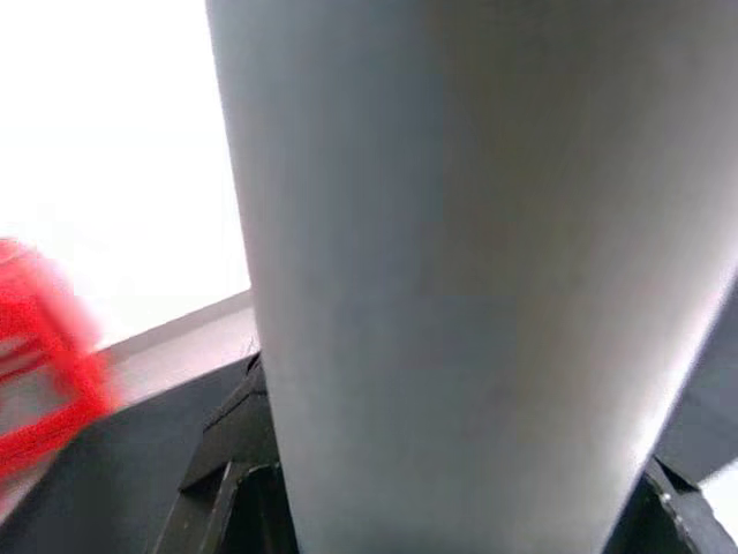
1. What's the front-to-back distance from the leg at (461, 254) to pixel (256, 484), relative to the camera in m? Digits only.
0.022
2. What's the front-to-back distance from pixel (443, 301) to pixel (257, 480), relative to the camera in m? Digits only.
0.020
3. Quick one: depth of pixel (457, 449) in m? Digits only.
0.050
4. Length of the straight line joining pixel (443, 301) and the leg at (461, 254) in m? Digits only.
0.005
